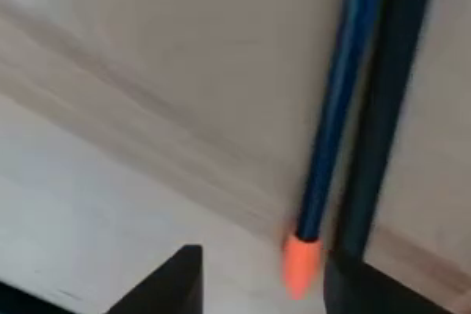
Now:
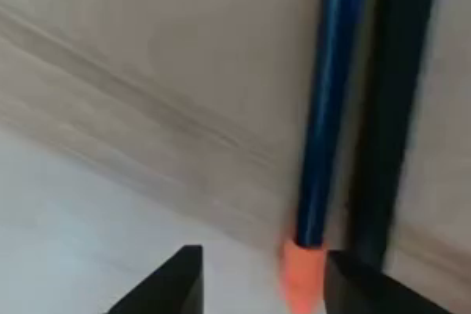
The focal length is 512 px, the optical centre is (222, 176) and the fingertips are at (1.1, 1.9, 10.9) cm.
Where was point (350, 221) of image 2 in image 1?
[339, 221]
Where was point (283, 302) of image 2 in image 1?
[282, 283]
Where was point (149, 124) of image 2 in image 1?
[178, 134]
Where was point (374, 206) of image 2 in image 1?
[358, 212]
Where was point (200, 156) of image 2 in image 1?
[219, 162]
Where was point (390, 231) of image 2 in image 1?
[370, 231]
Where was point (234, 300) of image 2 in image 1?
[237, 276]
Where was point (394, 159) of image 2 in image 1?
[377, 178]
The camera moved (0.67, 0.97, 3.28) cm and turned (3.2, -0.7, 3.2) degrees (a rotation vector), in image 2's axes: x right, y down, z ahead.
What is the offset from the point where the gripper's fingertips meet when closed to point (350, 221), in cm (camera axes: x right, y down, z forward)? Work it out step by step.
Same point in image 1: (339, 221)
Lens distortion: small
Without the rotation = (339, 221) rotated by (-3.2, 0.7, -3.2) degrees = (349, 243)
Disparity in y = 243 − 221 = 22 px
Pixels from centre = 243 − 176 = 67 px
Depth = (focal length × move down − pixels from centre × move ahead) / disparity = (512 × 0.97 − 67 × 3.28) / 22 = (496.64 − 219.76) / 22 = 276.88 / 22 = 12.6 cm
Right of the camera = (x − centre x) × depth / focal length = (350 − 222) × 12.6 / 512 = 3.1 cm
Down from the camera = (y − centre y) × depth / focal length = (221 − 176) × 12.6 / 512 = 1.1 cm
From the fingertips = (right, down, depth) − fingertips = (3.1, 1.1, 12.6) − (1.1, 1.9, 10.9) = (2.0, -0.8, 1.7) cm
Between the fingers? no
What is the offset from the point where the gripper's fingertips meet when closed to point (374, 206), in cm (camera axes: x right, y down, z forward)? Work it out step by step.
Same point in image 1: (358, 212)
Lens distortion: small
Without the rotation = (358, 212) rotated by (-3.2, 0.7, -3.2) degrees = (368, 233)
Disparity in y = 233 − 206 = 27 px
Pixels from centre = 233 − 176 = 57 px
Depth = (focal length × move down − pixels from centre × move ahead) / disparity = (512 × 0.97 − 57 × 3.28) / 27 = (496.64 − 186.96) / 27 = 309.68 / 27 = 11.5 cm
Right of the camera = (x − centre x) × depth / focal length = (374 − 222) × 11.5 / 512 = 3.4 cm
Down from the camera = (y − centre y) × depth / focal length = (206 − 176) × 11.5 / 512 = 0.7 cm
From the fingertips = (right, down, depth) − fingertips = (3.4, 0.7, 11.5) − (1.1, 1.9, 10.9) = (2.3, -1.2, 0.6) cm
Between the fingers? maybe
